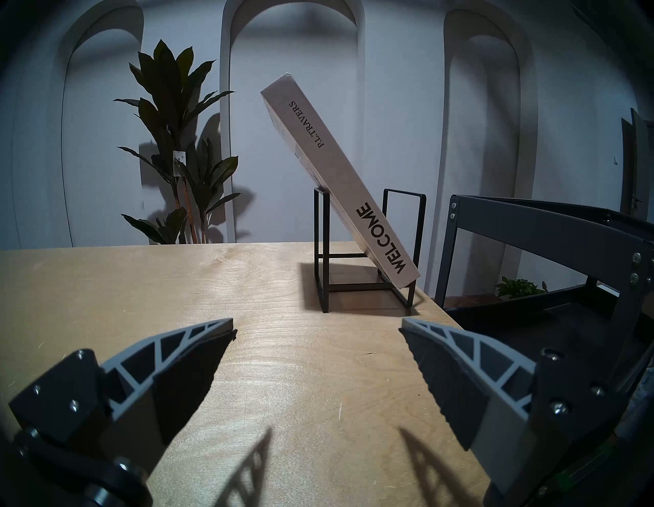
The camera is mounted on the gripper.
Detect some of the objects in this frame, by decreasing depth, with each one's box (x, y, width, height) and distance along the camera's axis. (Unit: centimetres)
small green plant: [181, 139, 59, 104], 130.3 cm
small green plant: [122, 208, 65, 36], 113.9 cm
tall green potted plant: [115, 40, 123, 203], 95.4 cm
white book: [261, 74, 159, 214], 21.0 cm

